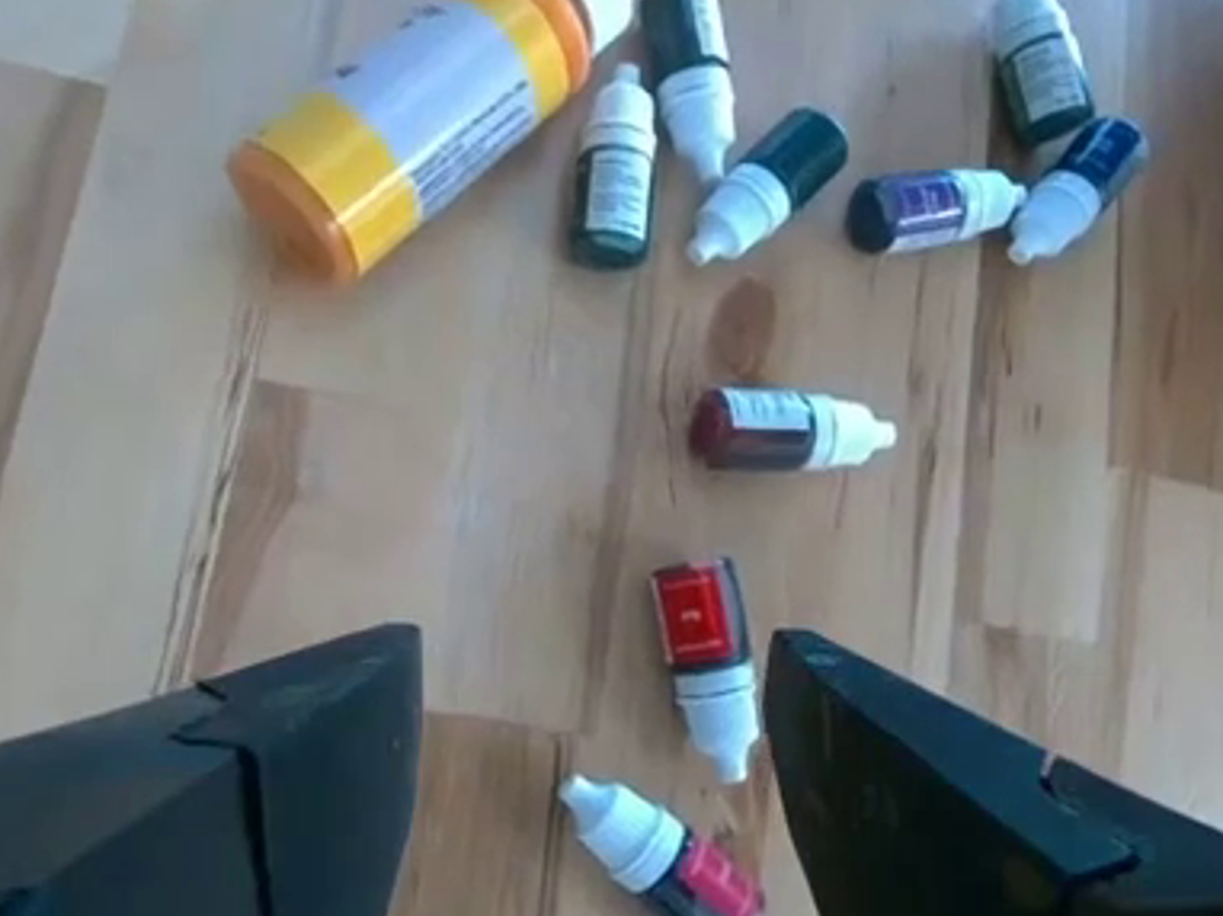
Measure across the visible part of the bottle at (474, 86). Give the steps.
Real size ≈ 3.4 cm
Endpoints: (415, 11), (518, 142)
Apparent size = √((518 - 415)² + (142 - 11)²) = 167 px
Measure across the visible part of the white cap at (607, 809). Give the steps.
Real size ≈ 2.7 cm
Endpoints: (573, 775), (668, 870)
Apparent size = √((668 - 573)² + (870 - 775)²) = 134 px
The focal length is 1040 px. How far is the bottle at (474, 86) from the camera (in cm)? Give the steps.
Distance = focal length · real size / apparent size = 1040 · 3.4 / 167 = 21.2 cm
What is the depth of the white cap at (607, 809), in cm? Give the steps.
Distance = focal length · real size / apparent size = 1040 · 2.7 / 134 = 21.0 cm
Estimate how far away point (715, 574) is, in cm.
22.5
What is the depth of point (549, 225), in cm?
24.9
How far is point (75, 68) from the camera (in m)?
0.227
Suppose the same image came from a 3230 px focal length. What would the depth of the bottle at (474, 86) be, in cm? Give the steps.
Distance = focal length · real size / apparent size = 3230 · 3.4 / 167 = 65.8 cm
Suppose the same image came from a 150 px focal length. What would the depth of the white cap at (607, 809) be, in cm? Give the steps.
Distance = focal length · real size / apparent size = 150 · 2.7 / 134 = 3.0 cm
